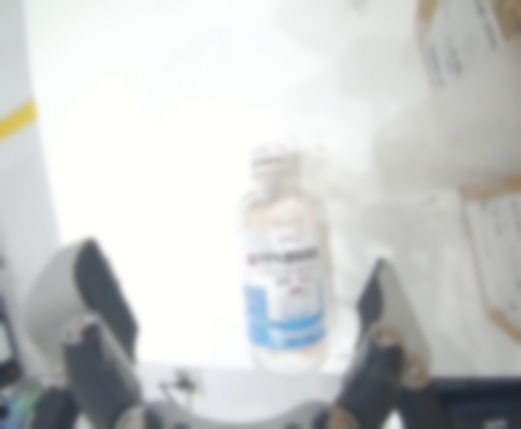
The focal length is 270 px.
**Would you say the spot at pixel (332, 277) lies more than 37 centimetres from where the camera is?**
Nope

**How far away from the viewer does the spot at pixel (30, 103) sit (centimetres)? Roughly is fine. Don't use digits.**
One hundred seventeen centimetres

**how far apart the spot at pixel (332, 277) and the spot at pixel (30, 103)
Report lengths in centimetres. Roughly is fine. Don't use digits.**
One hundred fifty-six centimetres

